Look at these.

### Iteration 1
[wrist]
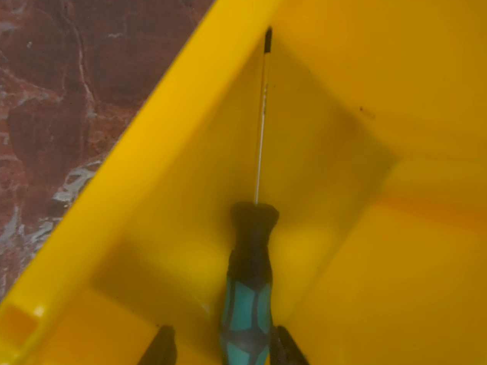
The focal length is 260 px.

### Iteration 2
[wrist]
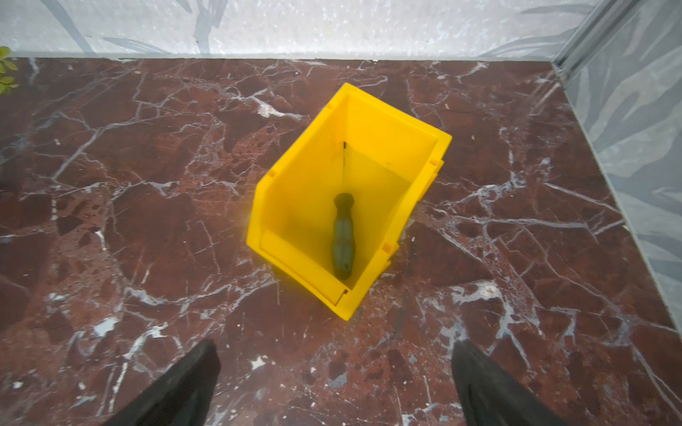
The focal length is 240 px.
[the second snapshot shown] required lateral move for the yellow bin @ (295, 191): left
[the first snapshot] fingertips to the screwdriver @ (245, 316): 1.9 centimeters
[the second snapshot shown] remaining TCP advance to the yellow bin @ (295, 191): 18.1 centimeters
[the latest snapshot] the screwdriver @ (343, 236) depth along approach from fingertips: 14.6 centimeters
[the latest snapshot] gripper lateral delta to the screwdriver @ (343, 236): right 0.7 centimeters
